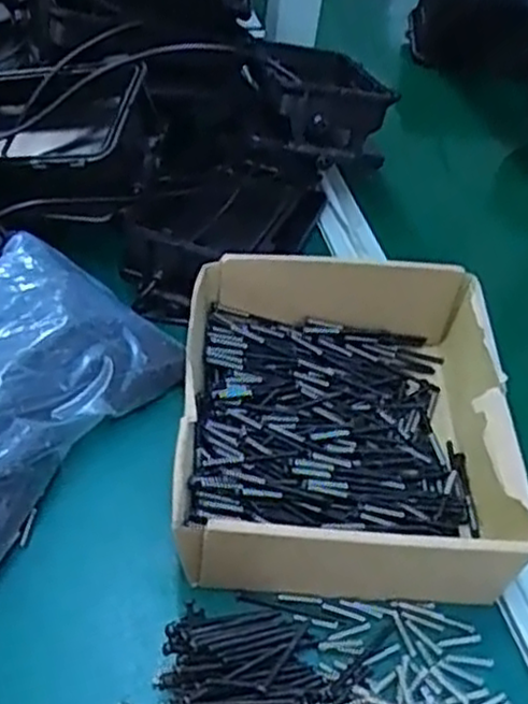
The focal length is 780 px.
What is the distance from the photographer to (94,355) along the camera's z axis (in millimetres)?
483

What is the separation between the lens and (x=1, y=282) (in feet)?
1.600

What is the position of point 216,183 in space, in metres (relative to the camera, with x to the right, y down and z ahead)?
(-0.037, -0.129, 0.603)

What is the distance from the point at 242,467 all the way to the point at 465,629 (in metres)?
0.151

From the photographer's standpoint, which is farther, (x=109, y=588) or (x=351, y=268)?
(x=351, y=268)

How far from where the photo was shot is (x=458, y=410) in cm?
53.1

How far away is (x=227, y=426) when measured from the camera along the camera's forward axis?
480mm

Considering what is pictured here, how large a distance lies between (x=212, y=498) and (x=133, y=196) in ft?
0.796

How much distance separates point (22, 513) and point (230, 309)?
0.657 feet

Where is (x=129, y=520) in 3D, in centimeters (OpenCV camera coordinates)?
(-8.1, 10.2, 45.8)

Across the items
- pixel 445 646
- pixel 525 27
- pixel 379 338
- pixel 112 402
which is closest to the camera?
pixel 445 646

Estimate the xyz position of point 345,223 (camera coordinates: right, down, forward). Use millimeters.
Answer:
(66, -106, 657)

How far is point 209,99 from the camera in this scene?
2.185ft

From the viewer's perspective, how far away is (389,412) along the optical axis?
0.515m

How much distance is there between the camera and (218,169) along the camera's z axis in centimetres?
61.6

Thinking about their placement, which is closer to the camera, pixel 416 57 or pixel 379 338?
pixel 379 338

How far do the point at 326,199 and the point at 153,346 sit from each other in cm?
22.6

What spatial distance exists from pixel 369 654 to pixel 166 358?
0.222 meters

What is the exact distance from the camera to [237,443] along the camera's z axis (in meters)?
0.467

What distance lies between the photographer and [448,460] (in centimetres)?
49.9

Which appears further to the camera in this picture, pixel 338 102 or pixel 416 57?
pixel 416 57

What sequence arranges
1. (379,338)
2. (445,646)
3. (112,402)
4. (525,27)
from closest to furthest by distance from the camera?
(445,646) < (112,402) < (379,338) < (525,27)

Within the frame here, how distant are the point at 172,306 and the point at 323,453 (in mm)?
167
